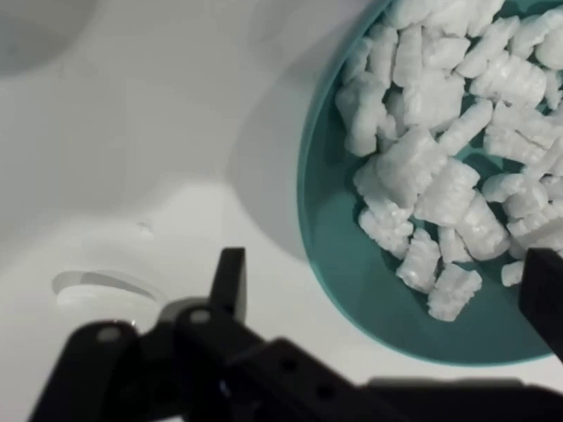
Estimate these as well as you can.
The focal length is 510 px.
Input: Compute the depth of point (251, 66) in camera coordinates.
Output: 0.224 m.
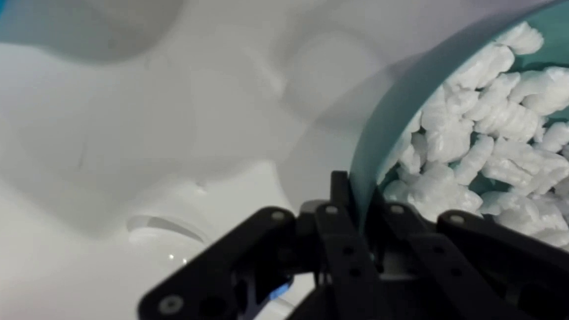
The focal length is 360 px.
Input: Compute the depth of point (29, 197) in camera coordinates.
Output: 0.230 m.
